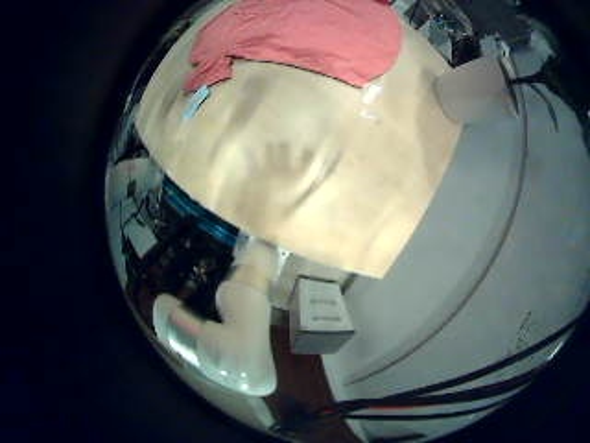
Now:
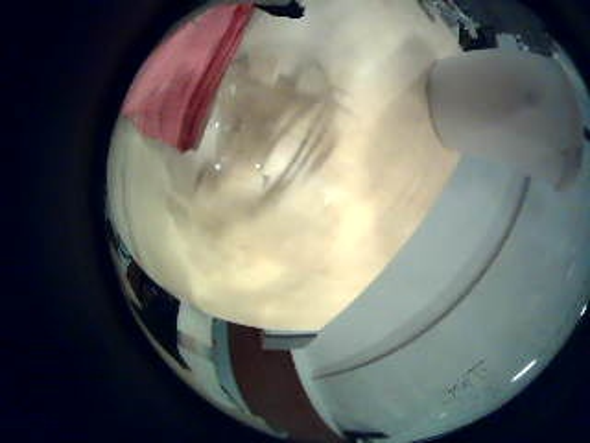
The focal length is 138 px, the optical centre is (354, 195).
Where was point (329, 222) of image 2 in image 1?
[403, 149]
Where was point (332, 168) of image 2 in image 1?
[404, 122]
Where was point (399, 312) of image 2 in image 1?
[441, 286]
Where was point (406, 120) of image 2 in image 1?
[429, 106]
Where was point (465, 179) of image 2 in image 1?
[477, 161]
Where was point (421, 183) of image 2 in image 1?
[442, 139]
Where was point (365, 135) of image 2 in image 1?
[414, 110]
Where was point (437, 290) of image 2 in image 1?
[473, 254]
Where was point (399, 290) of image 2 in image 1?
[438, 264]
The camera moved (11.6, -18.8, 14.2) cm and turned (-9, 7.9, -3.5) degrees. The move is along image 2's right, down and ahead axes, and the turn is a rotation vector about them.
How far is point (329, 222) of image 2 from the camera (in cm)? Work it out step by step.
Match in image 1: (403, 149)
Lens distortion: small
With the camera's turn undone = (403, 149) rotated by (9, -7.9, 3.5) degrees = (388, 129)
Shift in y = 129 - 222 = -93 px
Pixels from centre = 129 - 195 = -66 px
Depth = (focal length * move down - pixels from centre * move ahead) / shift = (138 * (-18.8) - (-66) * 14.2) / (-93) = (-2594.4 - (-937.2)) / (-93) = -1657.2 / (-93) = 17.8 cm
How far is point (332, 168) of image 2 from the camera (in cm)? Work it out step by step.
Match in image 1: (404, 122)
Lens distortion: too large to triangulate
Depth ~ 14.5 cm
